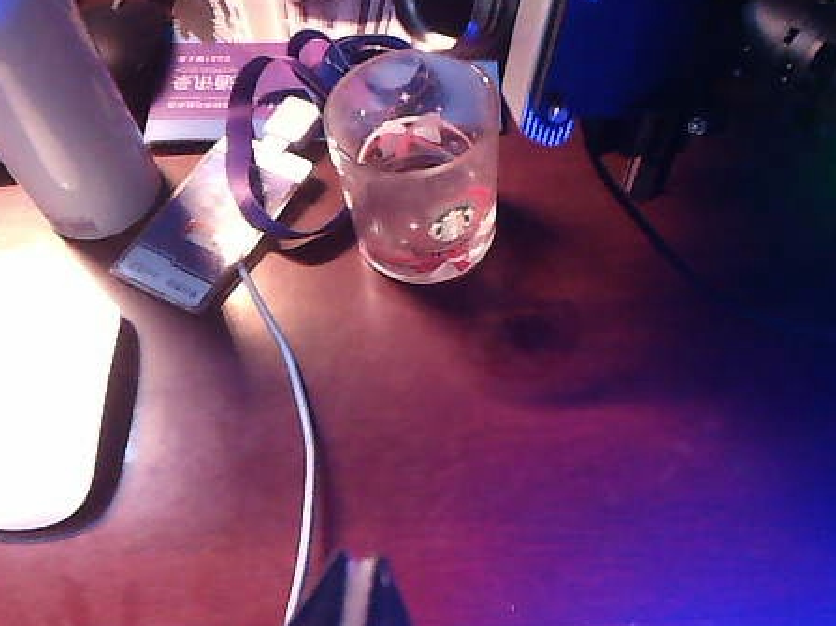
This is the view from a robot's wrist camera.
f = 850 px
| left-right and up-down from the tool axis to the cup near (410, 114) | 7 mm to the left, 61 mm down |
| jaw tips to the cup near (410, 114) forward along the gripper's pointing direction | 297 mm |
